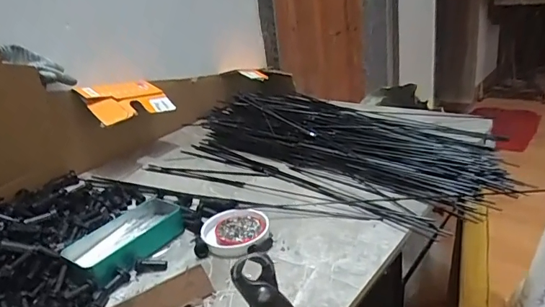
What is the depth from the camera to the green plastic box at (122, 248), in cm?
59.2
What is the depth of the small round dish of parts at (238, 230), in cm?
59.1
